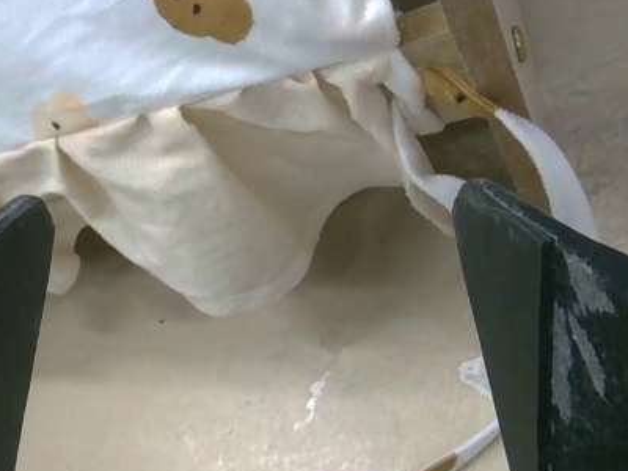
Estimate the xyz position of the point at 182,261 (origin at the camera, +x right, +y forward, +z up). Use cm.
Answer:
(-5.4, 27.4, -1.1)

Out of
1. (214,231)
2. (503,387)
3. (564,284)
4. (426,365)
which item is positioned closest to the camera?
(564,284)

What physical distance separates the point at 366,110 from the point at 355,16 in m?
0.033

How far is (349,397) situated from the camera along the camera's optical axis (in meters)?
0.317

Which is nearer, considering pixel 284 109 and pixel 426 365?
pixel 284 109

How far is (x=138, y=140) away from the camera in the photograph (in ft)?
0.796

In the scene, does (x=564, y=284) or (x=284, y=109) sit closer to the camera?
(x=564, y=284)

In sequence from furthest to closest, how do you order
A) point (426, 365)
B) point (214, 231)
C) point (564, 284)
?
point (426, 365) > point (214, 231) > point (564, 284)

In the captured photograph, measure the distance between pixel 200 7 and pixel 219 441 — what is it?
211 mm

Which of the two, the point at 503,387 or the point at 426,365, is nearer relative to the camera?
the point at 503,387

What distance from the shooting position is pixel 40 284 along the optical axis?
137 millimetres

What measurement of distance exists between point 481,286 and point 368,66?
10.7 centimetres

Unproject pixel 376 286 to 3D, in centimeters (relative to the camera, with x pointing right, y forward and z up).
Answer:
(2.8, 33.2, -2.4)

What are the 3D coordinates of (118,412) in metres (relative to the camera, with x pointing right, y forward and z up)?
(-0.107, 0.364, -0.096)

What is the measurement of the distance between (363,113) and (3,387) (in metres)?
0.150

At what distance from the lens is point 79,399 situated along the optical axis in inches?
14.85

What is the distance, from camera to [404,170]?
247mm

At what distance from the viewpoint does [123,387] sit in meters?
0.369

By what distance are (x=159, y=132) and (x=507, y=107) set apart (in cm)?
11.7

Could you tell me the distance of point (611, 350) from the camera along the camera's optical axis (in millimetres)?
87

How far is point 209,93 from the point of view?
229 millimetres

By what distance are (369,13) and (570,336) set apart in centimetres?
13.9

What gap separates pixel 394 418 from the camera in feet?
1.001
